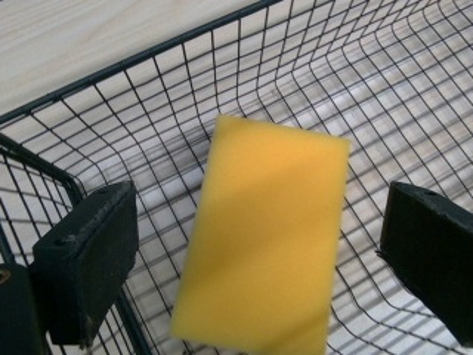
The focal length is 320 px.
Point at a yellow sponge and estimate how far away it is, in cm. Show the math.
Position in the image: (252, 303)
Opposite edges: (195, 224), (335, 253)
Size in pixels = sqrt((335 - 195)^2 + (253 - 224)^2) = 143 px
True size: about 6.6 cm
Distance from the camera = focal length * true size / size in pixels = 320 * 6.6 / 143 = 14.8 cm
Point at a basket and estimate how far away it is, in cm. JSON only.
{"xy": [405, 76], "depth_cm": 20.7}
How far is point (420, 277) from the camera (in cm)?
8.1
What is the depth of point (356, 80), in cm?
20.5
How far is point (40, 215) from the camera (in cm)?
18.1
